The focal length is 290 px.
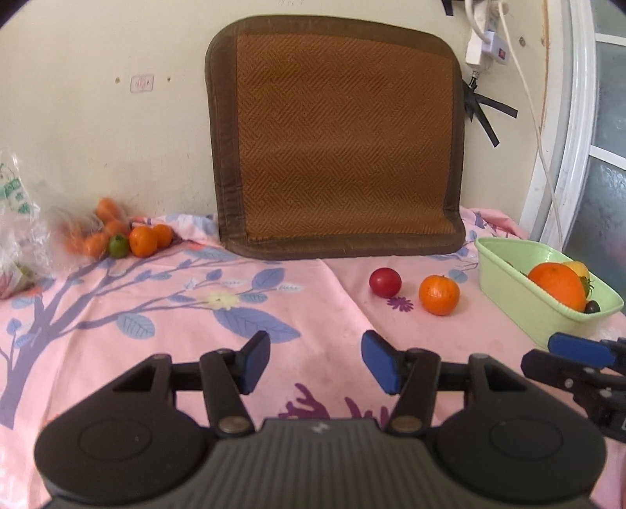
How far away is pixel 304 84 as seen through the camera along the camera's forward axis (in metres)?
0.32

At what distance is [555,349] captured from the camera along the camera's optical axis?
15.3cm

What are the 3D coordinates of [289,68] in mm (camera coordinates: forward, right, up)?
(300, -38, 250)

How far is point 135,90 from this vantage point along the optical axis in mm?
266

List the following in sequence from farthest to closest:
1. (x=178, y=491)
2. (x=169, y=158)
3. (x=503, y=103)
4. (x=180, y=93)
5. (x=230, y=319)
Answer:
(x=503, y=103) → (x=169, y=158) → (x=180, y=93) → (x=230, y=319) → (x=178, y=491)

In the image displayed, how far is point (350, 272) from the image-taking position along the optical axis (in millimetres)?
305

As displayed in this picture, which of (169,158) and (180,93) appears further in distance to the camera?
(169,158)

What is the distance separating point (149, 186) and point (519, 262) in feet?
1.67

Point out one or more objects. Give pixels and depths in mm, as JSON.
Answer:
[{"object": "red tomato", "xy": [385, 282], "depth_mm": 256}, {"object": "small orange", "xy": [439, 295], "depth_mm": 237}, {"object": "brown woven mat", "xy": [336, 141], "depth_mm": 360}]

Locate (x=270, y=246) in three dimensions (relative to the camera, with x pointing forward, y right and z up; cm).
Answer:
(33.7, -5.7, 2.7)

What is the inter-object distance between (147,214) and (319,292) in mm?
277

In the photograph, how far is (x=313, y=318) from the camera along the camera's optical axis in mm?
228

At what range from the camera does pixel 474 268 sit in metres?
0.35

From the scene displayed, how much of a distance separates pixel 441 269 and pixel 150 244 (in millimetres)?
347

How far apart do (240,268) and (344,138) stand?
218 mm

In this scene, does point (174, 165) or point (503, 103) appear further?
point (503, 103)

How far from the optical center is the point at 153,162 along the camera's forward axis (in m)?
0.32

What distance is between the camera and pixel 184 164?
339mm
